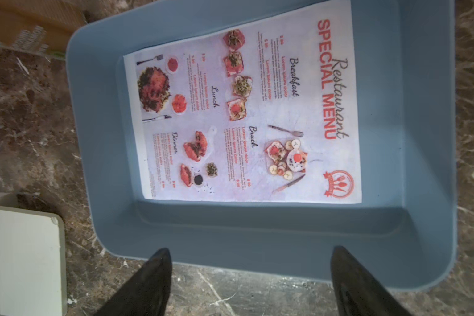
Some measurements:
sideways offset of the ground cinnamon jar at 16,26 from fingertips:
left by 18.9 centimeters
gap fingertips the blue tray at 244,239:
8.8 centimeters
end effector to the ground cinnamon jar at 16,26 axial:
12.2 centimeters
Image-frame vertical shift to point the jaws at the ground cinnamon jar at 16,26:
up
